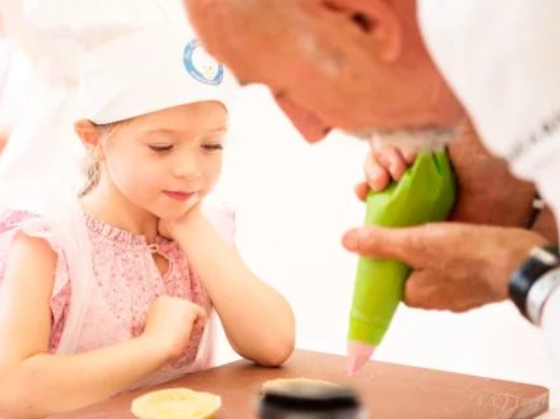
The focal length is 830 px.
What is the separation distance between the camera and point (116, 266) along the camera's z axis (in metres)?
1.46

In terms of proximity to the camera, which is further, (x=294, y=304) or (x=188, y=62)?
(x=294, y=304)

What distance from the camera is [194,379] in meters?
1.31

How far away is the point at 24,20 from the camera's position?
167 centimetres

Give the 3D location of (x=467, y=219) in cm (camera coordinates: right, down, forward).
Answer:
(22, 1, 97)

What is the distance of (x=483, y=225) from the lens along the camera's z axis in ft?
2.92

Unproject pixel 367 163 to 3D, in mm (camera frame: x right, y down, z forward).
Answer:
(104, -55, 995)

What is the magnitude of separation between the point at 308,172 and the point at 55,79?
0.86 m

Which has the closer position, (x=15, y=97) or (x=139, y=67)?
(x=139, y=67)

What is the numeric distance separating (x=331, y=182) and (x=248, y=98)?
339 mm

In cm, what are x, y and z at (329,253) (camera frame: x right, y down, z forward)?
(13, 12, 226)

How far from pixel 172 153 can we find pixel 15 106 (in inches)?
44.8

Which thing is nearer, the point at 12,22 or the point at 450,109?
the point at 450,109

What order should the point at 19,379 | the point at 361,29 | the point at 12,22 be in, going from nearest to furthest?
the point at 361,29 → the point at 19,379 → the point at 12,22

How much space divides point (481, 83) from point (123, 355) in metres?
0.86

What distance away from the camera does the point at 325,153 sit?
2.26 metres

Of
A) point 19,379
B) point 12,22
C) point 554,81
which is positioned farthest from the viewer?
point 12,22

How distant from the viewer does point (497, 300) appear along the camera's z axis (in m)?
0.95

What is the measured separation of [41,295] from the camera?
1.31m

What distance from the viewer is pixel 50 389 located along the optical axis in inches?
47.7

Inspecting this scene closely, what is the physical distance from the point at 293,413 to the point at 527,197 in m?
0.54

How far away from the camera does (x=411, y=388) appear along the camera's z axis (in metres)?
1.27

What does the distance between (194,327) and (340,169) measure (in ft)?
2.94
